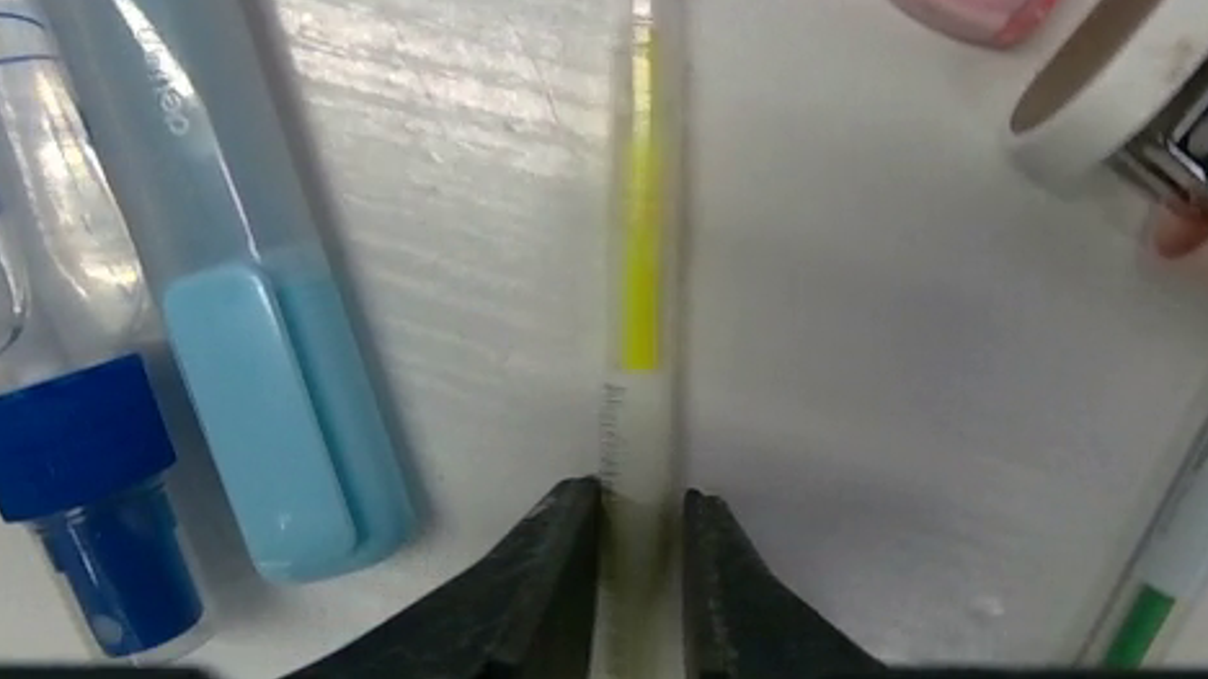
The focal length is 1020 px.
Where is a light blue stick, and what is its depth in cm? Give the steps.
Location: (212, 210)
Endpoints: (115, 186), (291, 119)
Size in the image = sqrt((291 - 115)^2 + (186 - 119)^2) = 188 px
Real size: about 2.4 cm
Depth = focal length * real size / size in the image = 1020 * 2.4 / 188 = 13.0 cm
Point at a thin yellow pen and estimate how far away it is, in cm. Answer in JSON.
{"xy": [641, 187], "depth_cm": 14.1}
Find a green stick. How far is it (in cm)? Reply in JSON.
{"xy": [1134, 628], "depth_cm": 15.3}
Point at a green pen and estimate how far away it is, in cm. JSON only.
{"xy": [1204, 507], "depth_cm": 14.6}
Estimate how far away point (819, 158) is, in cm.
14.2
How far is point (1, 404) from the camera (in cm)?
12.3
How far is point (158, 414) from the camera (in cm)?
13.6
